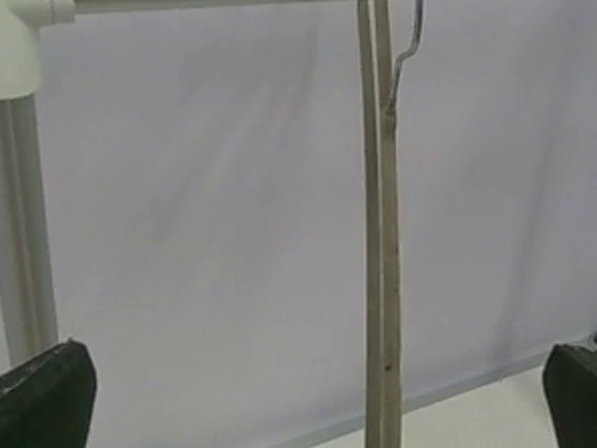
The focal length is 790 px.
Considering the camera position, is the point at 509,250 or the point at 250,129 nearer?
the point at 250,129

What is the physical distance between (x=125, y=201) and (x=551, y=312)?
55.2 cm

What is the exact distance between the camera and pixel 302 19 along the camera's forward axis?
548 mm

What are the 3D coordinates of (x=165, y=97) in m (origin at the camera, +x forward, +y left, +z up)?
(0.531, 0.088, 0.084)

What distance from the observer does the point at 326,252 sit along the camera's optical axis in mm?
677

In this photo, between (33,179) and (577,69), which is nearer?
(33,179)

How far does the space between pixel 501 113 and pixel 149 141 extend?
0.316 metres

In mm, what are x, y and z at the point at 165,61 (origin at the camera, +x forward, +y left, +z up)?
(518, 85, 105)

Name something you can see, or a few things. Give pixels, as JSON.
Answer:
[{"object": "hanger", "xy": [380, 282]}]

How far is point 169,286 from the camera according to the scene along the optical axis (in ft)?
2.029

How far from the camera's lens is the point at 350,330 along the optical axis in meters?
0.748

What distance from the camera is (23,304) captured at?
30.2cm

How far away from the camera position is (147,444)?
27.68 inches

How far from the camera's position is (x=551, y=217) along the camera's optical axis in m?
0.802

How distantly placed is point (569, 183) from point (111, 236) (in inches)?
18.29

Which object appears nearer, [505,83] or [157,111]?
[157,111]

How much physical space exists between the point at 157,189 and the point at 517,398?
19.89 inches

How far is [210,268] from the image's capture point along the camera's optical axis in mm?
627
